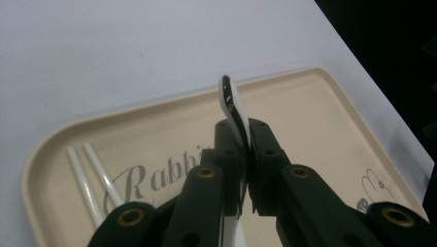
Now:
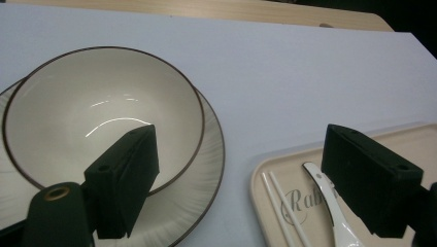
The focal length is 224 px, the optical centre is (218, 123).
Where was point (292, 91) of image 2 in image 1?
[147, 22]
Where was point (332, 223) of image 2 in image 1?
hidden
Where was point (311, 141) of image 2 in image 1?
[173, 92]
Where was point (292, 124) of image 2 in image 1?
[142, 68]
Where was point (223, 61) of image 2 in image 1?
out of view
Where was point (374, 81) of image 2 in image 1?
[260, 23]
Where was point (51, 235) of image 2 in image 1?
on the gripper
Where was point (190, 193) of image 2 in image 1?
out of view
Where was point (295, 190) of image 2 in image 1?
[135, 167]
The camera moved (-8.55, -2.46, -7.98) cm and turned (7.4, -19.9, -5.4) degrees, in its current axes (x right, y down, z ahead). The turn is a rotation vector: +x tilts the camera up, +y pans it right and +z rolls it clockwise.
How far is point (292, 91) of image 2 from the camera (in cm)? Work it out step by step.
Match in image 1: (147, 22)
Lens distortion: small
With the camera's turn undone = (147, 22) rotated by (-7.4, 19.9, 5.4) degrees = (236, 56)
Parallax in x = 236 - 292 = -56 px
Pixels from centre = 236 - 218 = 18 px
Depth = (focal length * move right - pixels from centre * move ahead) / parallax = (224 * (-8.55) - 18 * (-7.98)) / (-56) = (-1915.2 - (-143.64)) / (-56) = -1771.56 / (-56) = 31.6 cm
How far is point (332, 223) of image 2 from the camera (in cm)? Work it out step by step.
Match in image 1: hidden, so can't triangulate
Estimated depth ≈ 21.5 cm
